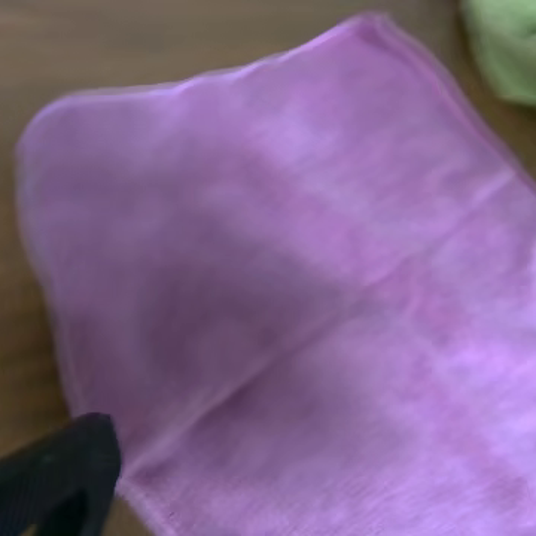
Which side of centre would the cloth located at [352, 328] appear on in a copy of this photo wrongly mirrored left-to-right twice, right or left? right
If you cut the photo in half but wanted to keep the part of the cloth located at [352, 328], which half would you throw away, left or right? left
